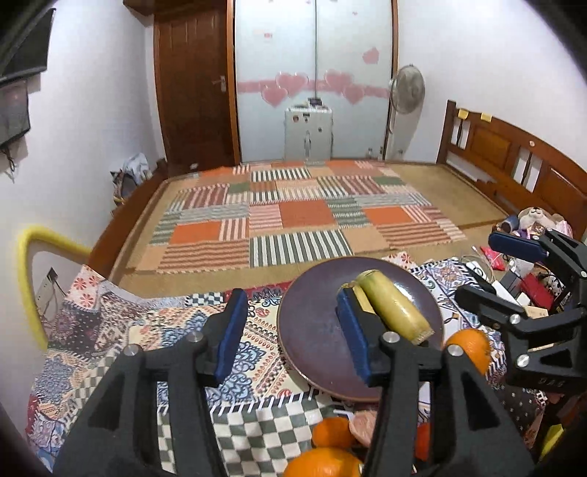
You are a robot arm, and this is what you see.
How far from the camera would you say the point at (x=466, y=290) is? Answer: roughly 0.4 feet
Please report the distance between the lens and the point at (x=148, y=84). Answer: roughly 5.5 feet
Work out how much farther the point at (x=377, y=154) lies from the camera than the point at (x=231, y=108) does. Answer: roughly 1.7 feet
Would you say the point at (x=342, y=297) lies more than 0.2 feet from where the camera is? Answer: yes
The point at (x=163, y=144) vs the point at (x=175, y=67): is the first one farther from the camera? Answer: yes
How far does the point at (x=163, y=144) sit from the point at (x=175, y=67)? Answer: roughly 3.1 feet
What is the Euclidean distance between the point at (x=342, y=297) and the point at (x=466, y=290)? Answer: roughly 0.3 feet
